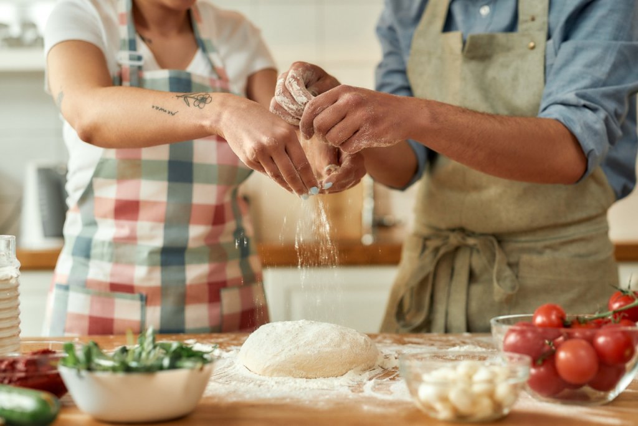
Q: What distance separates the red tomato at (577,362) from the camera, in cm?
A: 114
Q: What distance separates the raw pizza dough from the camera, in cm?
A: 136
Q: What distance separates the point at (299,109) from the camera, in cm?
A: 142
